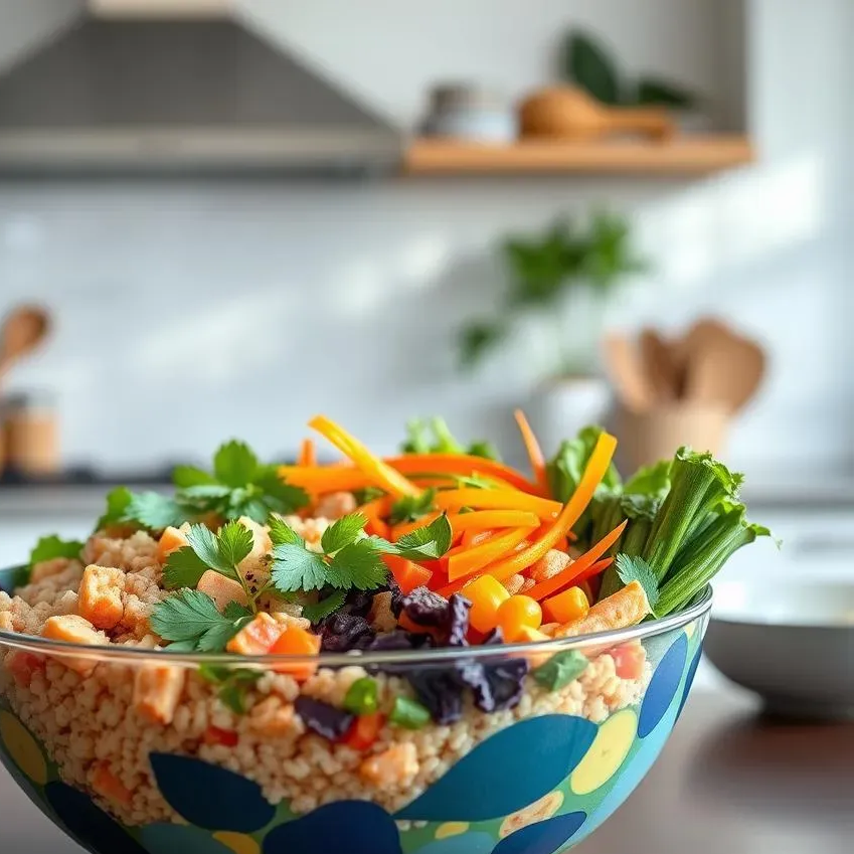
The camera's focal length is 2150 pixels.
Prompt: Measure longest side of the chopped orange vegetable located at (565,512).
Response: 6.0 cm

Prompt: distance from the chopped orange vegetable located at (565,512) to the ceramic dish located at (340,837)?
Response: 14.0 cm

